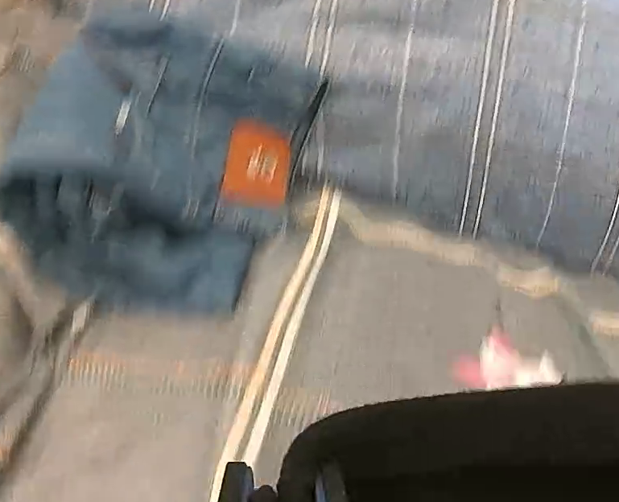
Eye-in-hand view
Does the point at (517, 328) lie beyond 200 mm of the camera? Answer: yes
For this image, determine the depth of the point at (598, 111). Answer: About 400 mm.
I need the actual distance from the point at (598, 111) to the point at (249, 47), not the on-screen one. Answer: Roughly 322 mm.
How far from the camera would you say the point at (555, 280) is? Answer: Looks like 408 mm.
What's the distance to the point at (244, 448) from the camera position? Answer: 236 mm from the camera.
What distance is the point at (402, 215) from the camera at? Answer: Estimated at 459 mm.
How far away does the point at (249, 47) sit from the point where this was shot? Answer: Its depth is about 405 mm.
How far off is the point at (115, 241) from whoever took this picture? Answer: The depth is 308 mm.
